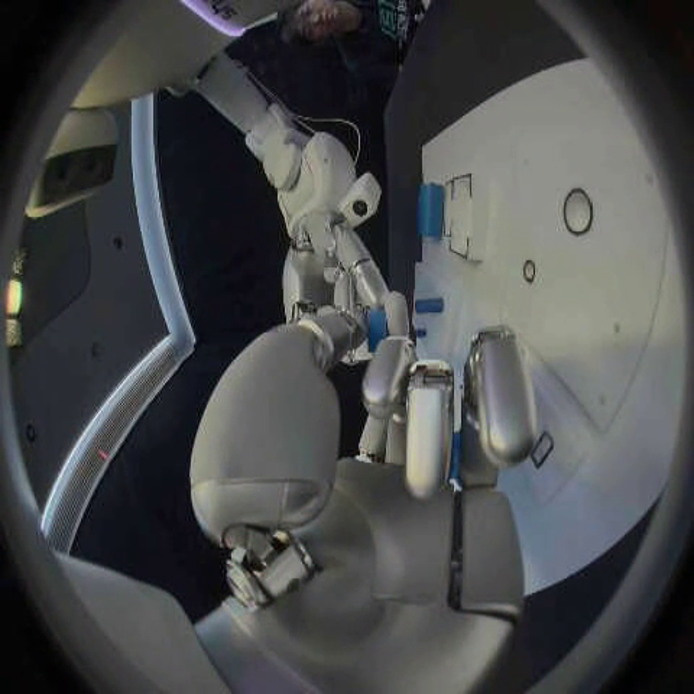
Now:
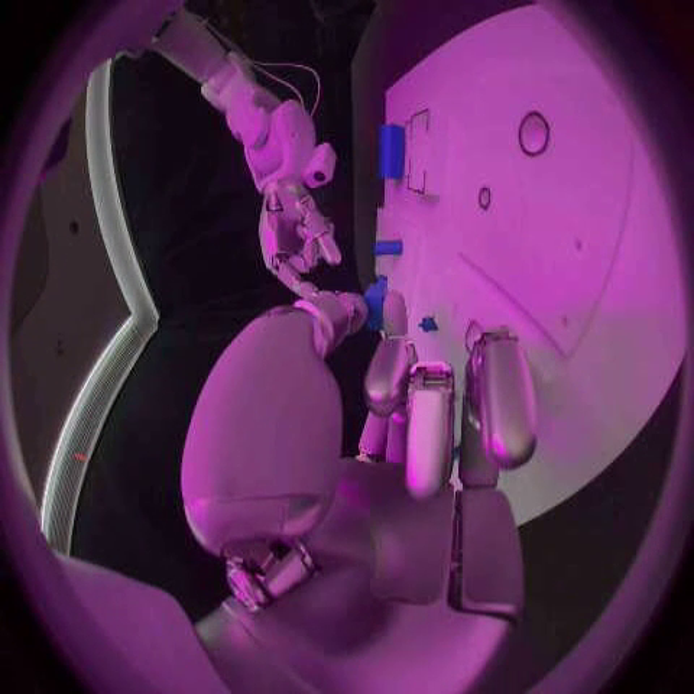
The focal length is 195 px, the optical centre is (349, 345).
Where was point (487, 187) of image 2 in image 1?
[532, 260]
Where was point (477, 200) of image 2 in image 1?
[522, 272]
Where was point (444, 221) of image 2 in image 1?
[487, 287]
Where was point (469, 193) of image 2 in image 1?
[513, 263]
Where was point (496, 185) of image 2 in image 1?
[541, 260]
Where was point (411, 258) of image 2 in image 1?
[451, 318]
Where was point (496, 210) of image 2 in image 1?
[540, 284]
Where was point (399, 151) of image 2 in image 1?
[440, 211]
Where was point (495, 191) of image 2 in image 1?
[539, 266]
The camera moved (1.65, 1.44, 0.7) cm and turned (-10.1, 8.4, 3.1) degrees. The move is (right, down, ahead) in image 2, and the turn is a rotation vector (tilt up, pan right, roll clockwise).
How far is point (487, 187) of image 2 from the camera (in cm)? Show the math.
Same point in image 1: (532, 260)
Lens distortion: too large to triangulate
Estimated depth ≈ 9.6 cm
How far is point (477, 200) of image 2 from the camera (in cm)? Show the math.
Same point in image 1: (522, 272)
Lens distortion: too large to triangulate
Estimated depth ≈ 10.9 cm
